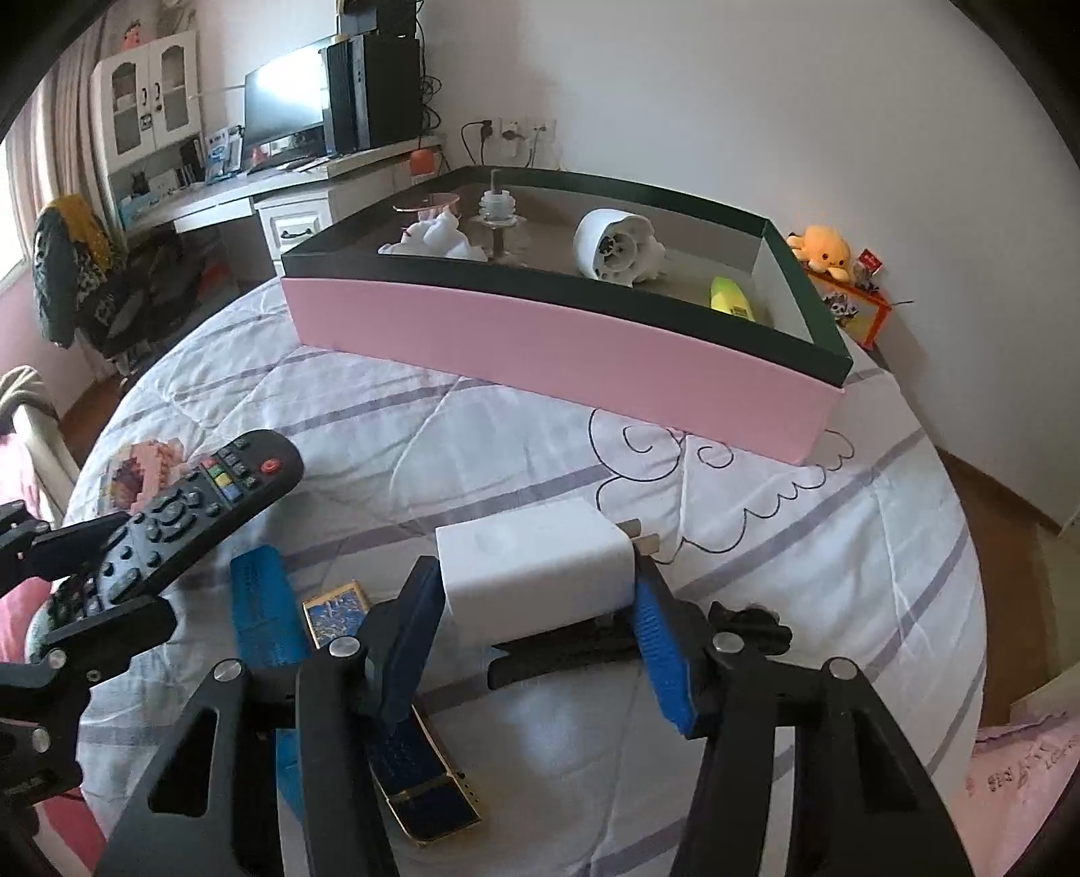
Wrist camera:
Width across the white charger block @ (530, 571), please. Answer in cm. 4.8
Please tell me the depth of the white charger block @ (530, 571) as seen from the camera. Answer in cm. 9.7
